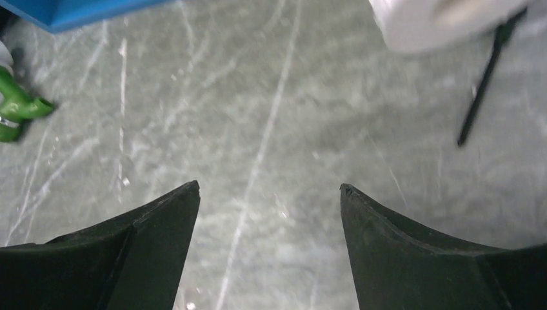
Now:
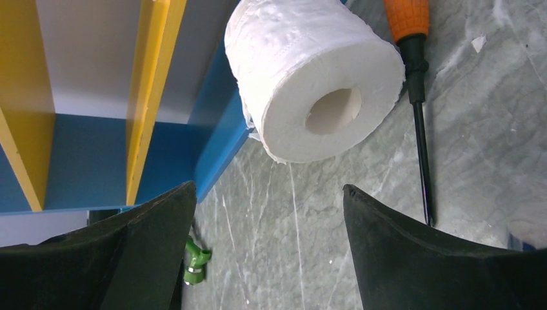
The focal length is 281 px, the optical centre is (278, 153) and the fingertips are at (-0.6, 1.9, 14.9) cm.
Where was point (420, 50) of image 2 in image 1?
out of view
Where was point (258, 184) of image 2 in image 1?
[219, 47]
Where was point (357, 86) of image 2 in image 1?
out of view
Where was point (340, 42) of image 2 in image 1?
out of view
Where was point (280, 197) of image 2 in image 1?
[256, 72]
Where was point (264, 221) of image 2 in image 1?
[210, 92]
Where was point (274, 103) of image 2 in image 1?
out of view
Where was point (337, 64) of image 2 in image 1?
out of view
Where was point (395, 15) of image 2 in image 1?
out of view
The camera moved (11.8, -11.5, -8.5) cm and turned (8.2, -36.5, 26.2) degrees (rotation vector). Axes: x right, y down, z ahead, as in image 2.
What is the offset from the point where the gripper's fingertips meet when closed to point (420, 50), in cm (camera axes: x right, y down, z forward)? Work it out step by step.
In image 1: out of view, so can't triangulate
Depth ≈ 17.8 cm
Right of the camera = (x - centre x) × depth / focal length = (420 - 278) × 17.8 / 281 = 9.0 cm
Down from the camera = (y - centre y) × depth / focal length = (50 - 153) × 17.8 / 281 = -6.5 cm
Offset = (right, down, depth) - fingertips = (9.0, -6.5, 17.8) - (-0.6, 1.9, 14.9) = (9.6, -8.4, 2.9) cm
Between the fingers? no
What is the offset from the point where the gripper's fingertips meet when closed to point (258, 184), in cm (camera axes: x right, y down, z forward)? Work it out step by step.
In image 1: (219, 47)
Lens distortion: small
Without the rotation = (219, 47) rotated by (-8.2, 36.5, -26.2) degrees = (366, 83)
Disparity in x = 366 - 258 = 108 px
Pixels from centre = 366 - 278 = 88 px
Depth = (focal length × move right - pixels from centre × move ahead) / disparity = (281 × 11.8 - 88 × (-8.5)) / 108 = (3315.8 - (-748)) / 108 = 4063.8 / 108 = 37.6 cm
Right of the camera = (x - centre x) × depth / focal length = (258 - 278) × 37.6 / 281 = -2.7 cm
Down from the camera = (y - centre y) × depth / focal length = (184 - 153) × 37.6 / 281 = 4.1 cm
Offset = (right, down, depth) - fingertips = (-2.7, 4.1, 37.6) - (-0.6, 1.9, 14.9) = (-2.1, 2.2, 22.7) cm
Between the fingers? no
